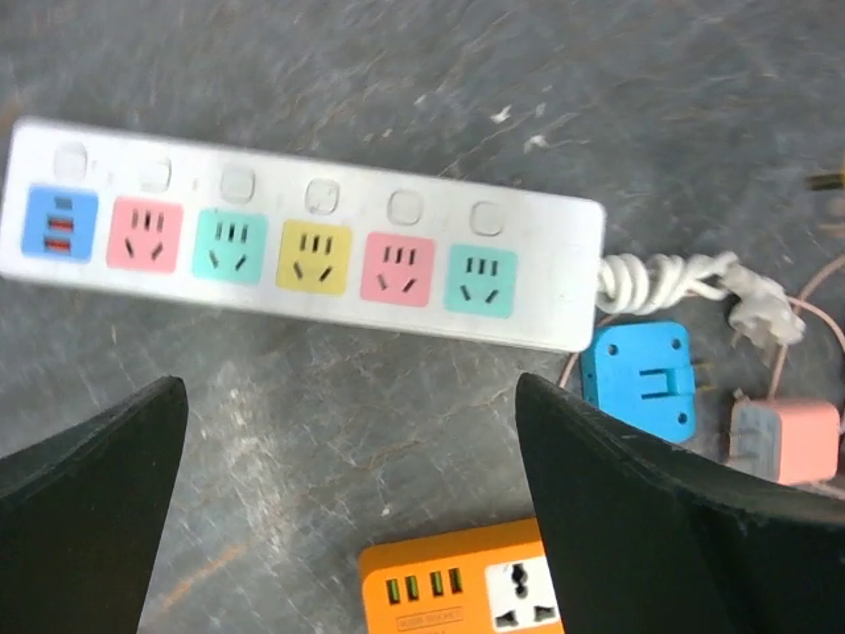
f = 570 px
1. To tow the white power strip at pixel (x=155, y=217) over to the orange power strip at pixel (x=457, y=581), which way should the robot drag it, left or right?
right
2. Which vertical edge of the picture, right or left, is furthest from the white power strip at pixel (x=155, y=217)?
right
